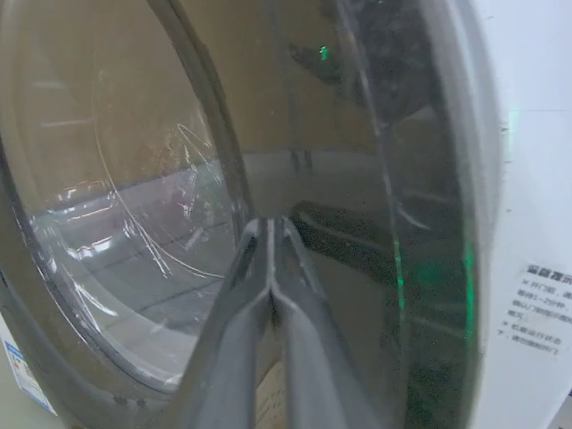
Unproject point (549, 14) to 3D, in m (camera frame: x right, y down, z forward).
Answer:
(0.108, -0.082, 0.155)

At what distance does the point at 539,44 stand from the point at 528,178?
0.058 metres

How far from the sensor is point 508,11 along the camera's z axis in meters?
0.160

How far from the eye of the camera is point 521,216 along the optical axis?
0.615 feet

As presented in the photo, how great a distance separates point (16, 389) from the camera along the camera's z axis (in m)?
0.612

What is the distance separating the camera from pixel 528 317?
20.3 cm

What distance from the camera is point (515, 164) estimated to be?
0.180 metres

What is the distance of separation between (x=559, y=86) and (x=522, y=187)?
0.046 m

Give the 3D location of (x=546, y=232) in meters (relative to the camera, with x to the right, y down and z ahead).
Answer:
(0.125, 0.009, 0.186)

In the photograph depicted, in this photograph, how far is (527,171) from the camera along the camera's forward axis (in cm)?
18.0

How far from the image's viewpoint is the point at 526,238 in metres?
0.190

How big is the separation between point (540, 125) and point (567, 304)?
92 mm

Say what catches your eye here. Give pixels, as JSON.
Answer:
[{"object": "washing machine door", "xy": [103, 187]}]

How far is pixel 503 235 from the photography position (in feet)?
0.634
